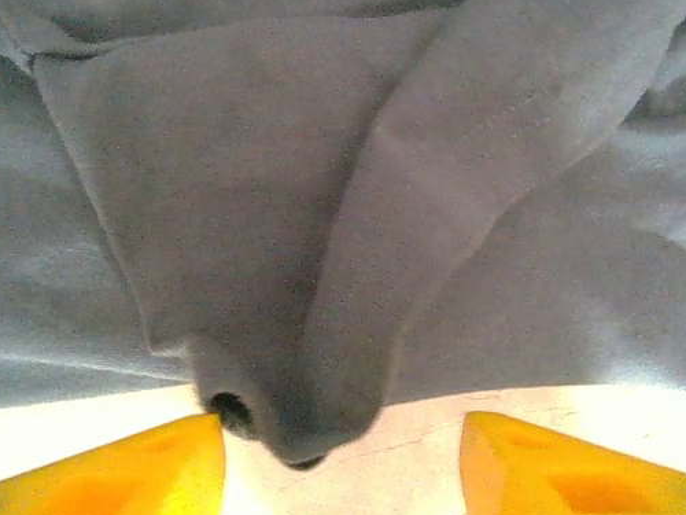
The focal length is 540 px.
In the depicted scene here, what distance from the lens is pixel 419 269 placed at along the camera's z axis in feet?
0.443

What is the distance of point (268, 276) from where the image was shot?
5.66 inches

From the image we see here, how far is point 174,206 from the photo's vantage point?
0.135 metres

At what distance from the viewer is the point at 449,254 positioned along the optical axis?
13.6cm

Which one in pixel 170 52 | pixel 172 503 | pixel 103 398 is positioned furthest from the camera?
pixel 103 398

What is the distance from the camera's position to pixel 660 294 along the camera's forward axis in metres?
0.187

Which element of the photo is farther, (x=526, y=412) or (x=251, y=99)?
(x=526, y=412)

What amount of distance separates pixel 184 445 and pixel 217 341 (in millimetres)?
64

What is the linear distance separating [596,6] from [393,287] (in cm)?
8.6

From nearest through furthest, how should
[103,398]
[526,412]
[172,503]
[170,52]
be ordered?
[172,503] < [170,52] < [103,398] < [526,412]

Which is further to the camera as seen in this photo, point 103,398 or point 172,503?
point 103,398

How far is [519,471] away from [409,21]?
0.372 feet

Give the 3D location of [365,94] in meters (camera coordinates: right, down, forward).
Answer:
(0.006, -0.043, 0.139)

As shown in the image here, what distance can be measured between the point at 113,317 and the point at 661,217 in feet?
0.572

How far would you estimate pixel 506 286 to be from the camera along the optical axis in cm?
17.0

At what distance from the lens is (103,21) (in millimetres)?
130

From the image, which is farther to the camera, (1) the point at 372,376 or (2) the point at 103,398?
(2) the point at 103,398

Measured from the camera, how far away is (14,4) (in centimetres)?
11.2

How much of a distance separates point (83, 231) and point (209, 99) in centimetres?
4.7

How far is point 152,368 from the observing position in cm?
14.9

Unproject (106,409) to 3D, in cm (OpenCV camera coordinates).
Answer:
(-7.0, 4.5, 16.0)

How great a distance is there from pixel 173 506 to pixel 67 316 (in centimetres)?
8.9

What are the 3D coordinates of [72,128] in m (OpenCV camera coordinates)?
(-0.064, -0.030, 0.124)
